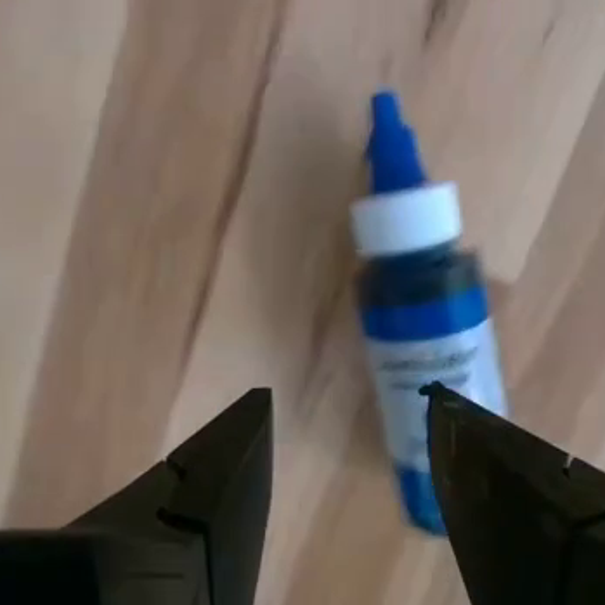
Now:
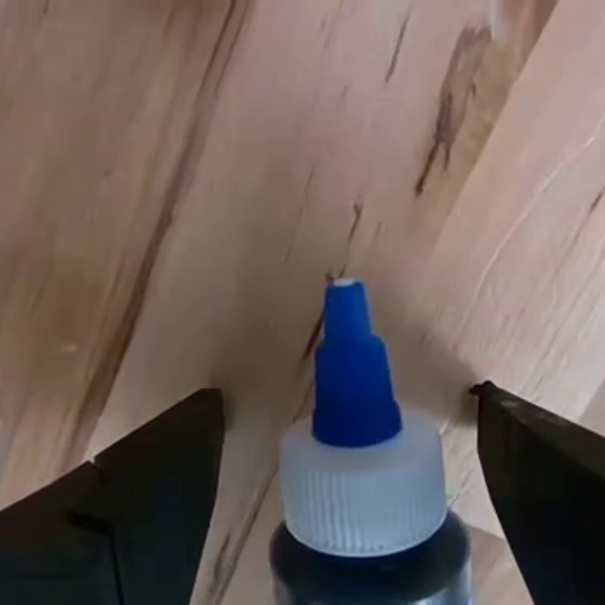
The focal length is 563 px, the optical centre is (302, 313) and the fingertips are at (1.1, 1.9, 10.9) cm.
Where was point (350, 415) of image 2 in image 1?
[396, 172]
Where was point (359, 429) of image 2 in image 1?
[402, 178]
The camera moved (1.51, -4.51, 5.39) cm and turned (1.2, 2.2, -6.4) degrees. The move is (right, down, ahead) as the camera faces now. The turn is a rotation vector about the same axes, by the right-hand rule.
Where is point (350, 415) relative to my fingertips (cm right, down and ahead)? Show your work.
Match in image 1: (396, 172)
Lens distortion: small
With the camera's turn undone = (396, 172) rotated by (-1.2, -2.2, 6.4) degrees = (388, 195)
Parallax in y = 195 - 415 = -220 px
Pixels from centre = 195 - 313 = -118 px
Depth = (focal length * move down - pixels from centre * move ahead) / parallax = (563 * (-4.51) - (-118) * 5.39) / (-220) = (-2539.13 - (-636.02)) / (-220) = -1903.11 / (-220) = 8.7 cm
Right of the camera = (x - centre x) * depth / focal length = (350 - 302) * 8.7 / 563 = 0.7 cm
Down from the camera = (y - centre y) * depth / focal length = (415 - 313) * 8.7 / 563 = 1.6 cm
From the fingertips = (right, down, depth) - fingertips = (0.7, 1.6, 8.7) - (1.1, 1.9, 10.9) = (-0.4, -0.3, -2.2) cm
If I closed now, would that point be between the fingertips? maybe
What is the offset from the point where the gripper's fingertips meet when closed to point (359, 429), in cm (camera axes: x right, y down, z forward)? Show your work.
Match in image 1: (402, 178)
Lens distortion: small
With the camera's turn undone = (402, 178) rotated by (-1.2, -2.2, 6.4) degrees = (393, 202)
Parallax in y = 202 - 429 = -227 px
Pixels from centre = 202 - 313 = -111 px
Depth = (focal length * move down - pixels from centre * move ahead) / parallax = (563 * (-4.51) - (-111) * 5.39) / (-227) = (-2539.13 - (-598.29)) / (-227) = -1940.84 / (-227) = 8.5 cm
Right of the camera = (x - centre x) * depth / focal length = (359 - 302) * 8.5 / 563 = 0.9 cm
Down from the camera = (y - centre y) * depth / focal length = (429 - 313) * 8.5 / 563 = 1.8 cm
From the fingertips = (right, down, depth) - fingertips = (0.9, 1.8, 8.5) - (1.1, 1.9, 10.9) = (-0.2, -0.1, -2.4) cm
If I closed now, would that point be between the fingertips? yes
